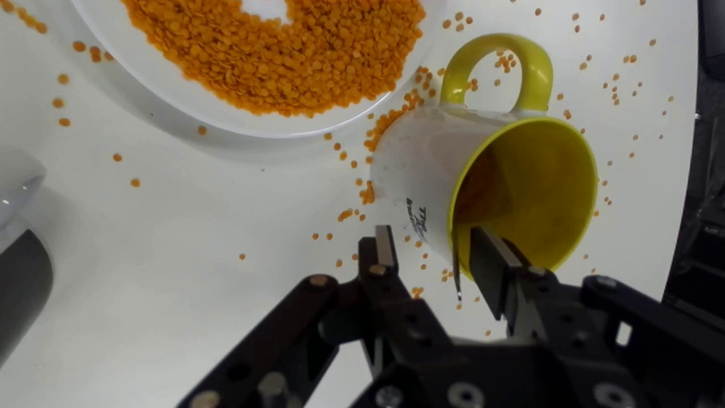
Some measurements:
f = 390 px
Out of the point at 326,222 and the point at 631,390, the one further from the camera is the point at 326,222.
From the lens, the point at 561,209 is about 199 mm away.
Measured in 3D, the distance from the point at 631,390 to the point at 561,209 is 143 mm.
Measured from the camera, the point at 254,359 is 87 mm away.
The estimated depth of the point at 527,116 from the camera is 165 mm.
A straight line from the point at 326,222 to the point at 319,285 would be 131 mm long.
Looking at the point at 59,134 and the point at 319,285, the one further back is the point at 59,134.
